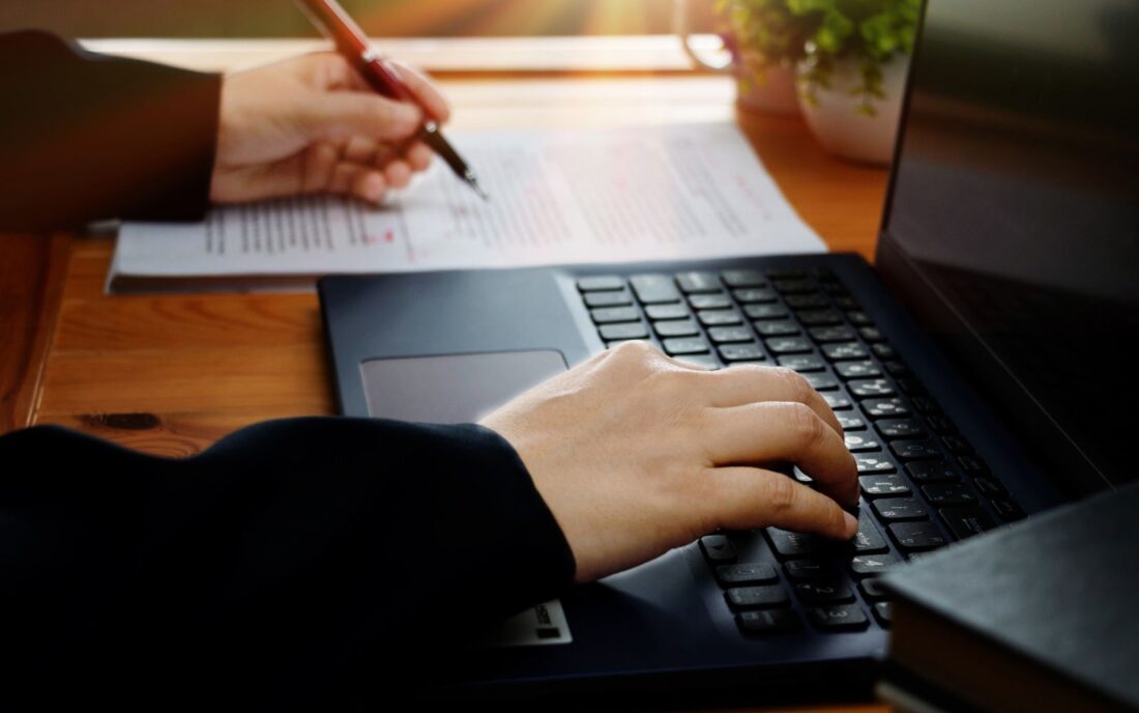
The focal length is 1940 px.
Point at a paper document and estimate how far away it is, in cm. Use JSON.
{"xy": [519, 216], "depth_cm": 84.5}
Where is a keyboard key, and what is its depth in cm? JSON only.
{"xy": [769, 622], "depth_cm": 54.7}
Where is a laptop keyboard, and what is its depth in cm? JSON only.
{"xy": [868, 409], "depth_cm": 65.4}
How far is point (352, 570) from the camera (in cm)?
53.4
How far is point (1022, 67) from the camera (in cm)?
66.5
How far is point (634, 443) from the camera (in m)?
0.584
